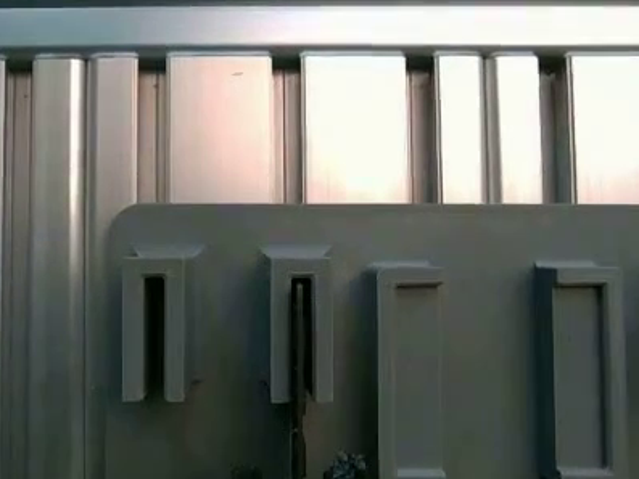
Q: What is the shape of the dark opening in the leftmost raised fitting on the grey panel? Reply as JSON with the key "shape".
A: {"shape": "narrow vertical rectangle"}
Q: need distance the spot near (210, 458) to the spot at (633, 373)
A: About 12 cm
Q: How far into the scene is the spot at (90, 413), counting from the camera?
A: About 18 cm
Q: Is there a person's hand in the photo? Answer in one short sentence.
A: No, there is no hand in the photo.
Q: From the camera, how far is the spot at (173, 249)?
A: About 17 cm
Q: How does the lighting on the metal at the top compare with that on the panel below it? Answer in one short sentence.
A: The metal at the top is brightly lit with shiny reflections, while the panel below is dim.
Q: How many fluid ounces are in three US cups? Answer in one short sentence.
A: Three US cups hold 24 US fluid ounces.
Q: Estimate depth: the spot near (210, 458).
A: About 18 cm
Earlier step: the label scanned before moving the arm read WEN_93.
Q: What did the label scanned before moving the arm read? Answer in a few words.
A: It read WEN_93.
